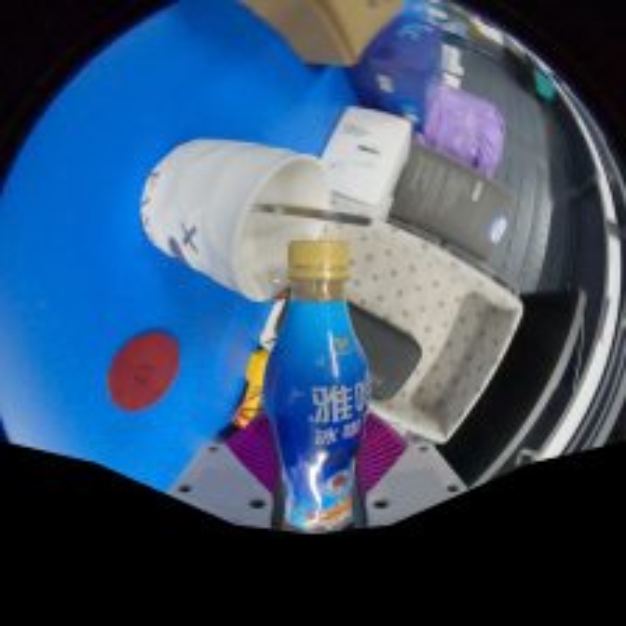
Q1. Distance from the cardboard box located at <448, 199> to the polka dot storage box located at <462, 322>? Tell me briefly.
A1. About 8.1 in.

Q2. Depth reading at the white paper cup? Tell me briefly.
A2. Approximately 3.6 in.

